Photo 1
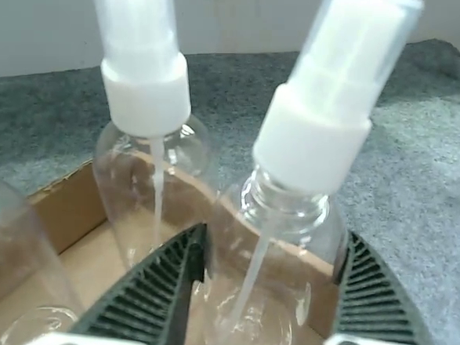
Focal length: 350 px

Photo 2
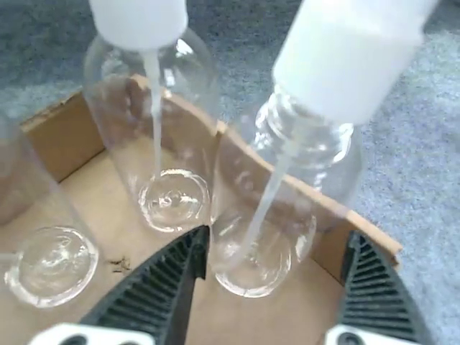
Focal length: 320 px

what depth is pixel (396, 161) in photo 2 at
I'd say 206 mm.
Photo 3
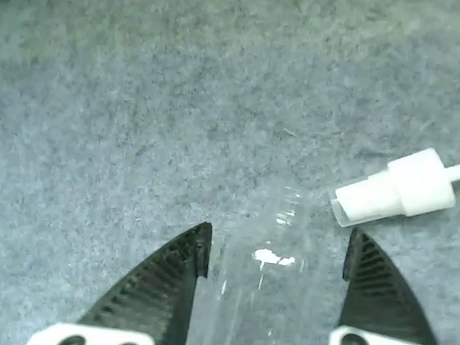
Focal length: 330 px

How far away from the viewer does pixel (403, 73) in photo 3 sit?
Its depth is about 132 mm.
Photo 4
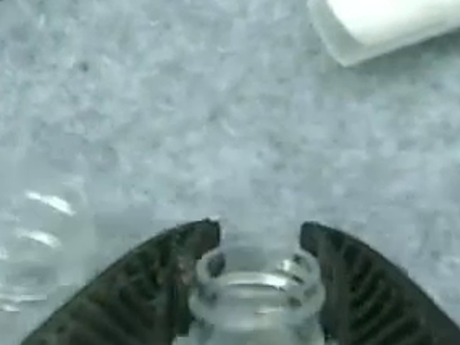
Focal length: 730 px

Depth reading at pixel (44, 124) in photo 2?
Its depth is about 147 mm.
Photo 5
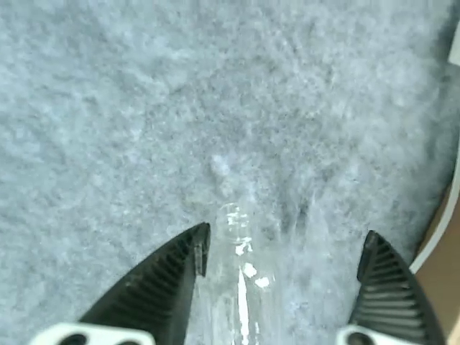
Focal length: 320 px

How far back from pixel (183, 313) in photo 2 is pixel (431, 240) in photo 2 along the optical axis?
82 mm, approximately.
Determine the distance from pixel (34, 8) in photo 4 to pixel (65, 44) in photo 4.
Straight line: 8 mm.
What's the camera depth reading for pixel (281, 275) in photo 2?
I'd estimate 155 mm.
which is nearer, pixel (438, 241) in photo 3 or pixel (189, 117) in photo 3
Pixel (438, 241) in photo 3 sits closer.
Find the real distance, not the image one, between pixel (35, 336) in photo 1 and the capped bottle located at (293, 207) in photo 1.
I'd say 138 mm.
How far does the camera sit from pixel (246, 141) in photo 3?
Its depth is about 160 mm.
